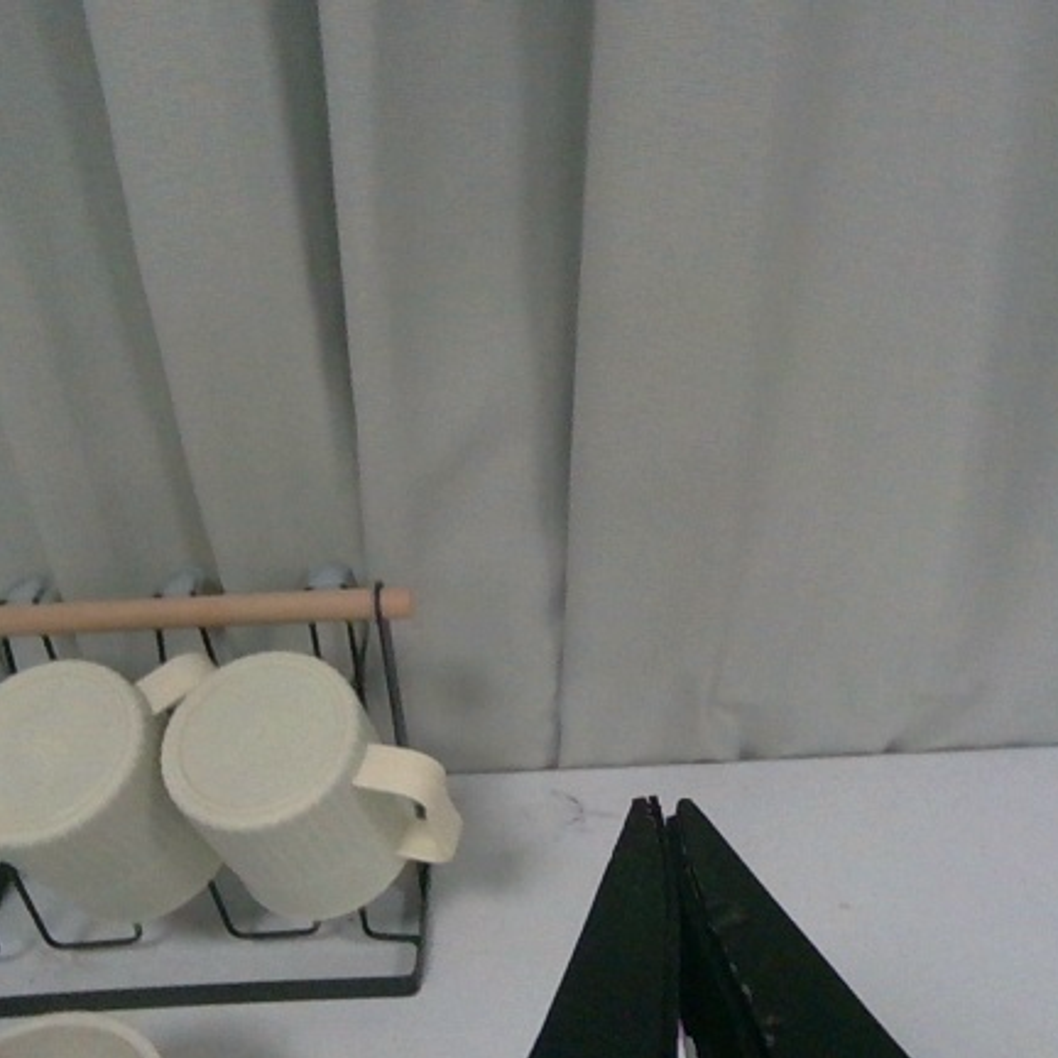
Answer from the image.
For a 10 centimeters opening, is the cup seen at (317, 809) narrow enough?
Options: Yes | No
=> Yes
What's the camera depth reading for the cup seen at (317, 809)?
Options: 97.0 centimeters | 34.3 centimeters | 68.6 centimeters | 48.5 centimeters
=> 34.3 centimeters
The cup seen at (317, 809) length?
Options: 6.2 centimeters | 11.4 centimeters | 21.1 centimeters
=> 11.4 centimeters
